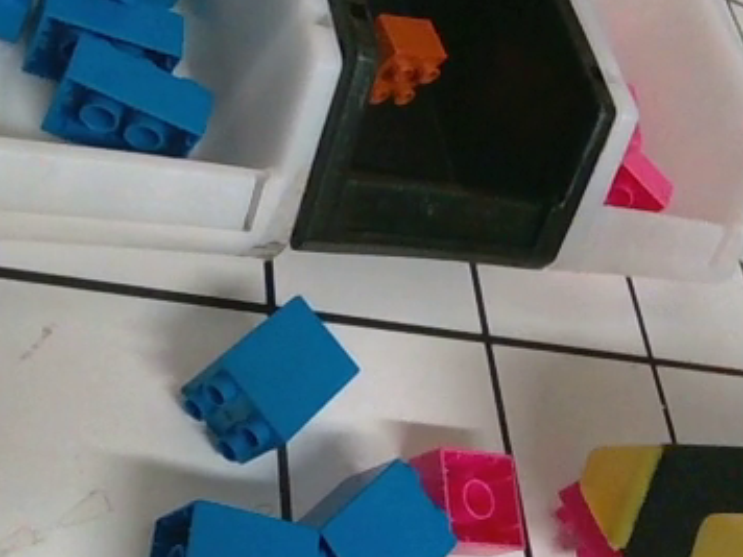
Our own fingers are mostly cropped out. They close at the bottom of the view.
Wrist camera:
### Given the gripper's current pointing direction, how far ahead of the fingertips is the blue lego located at x=284, y=370, in m?
0.140m

### is the magenta-pink lego located at x=470, y=480 more right than the gripper fingers
Answer yes or no.
yes

### fingers to the pink lego located at x=572, y=530 how far
[m]
0.256m

